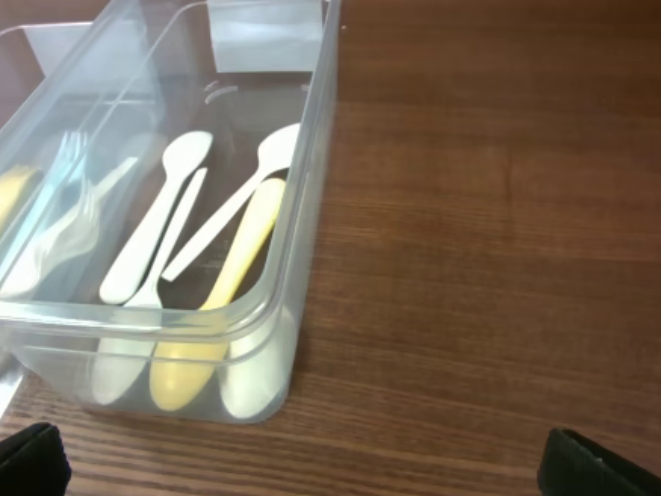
the white spoon at [183, 156] horizontal side vs hand	left
distance camera to the white spoon at [183, 156]	344 millimeters
distance, fingertips to the container at [232, 77]	380 millimeters
fingers to the yellow spoon at [177, 378] forward along the approach axis	80 millimeters
wrist frame vert delta from the gripper axis to the white spoon at [183, 156]	1 millimeter up
the yellow spoon at [177, 378] left-right offset from the gripper axis	48 millimeters left
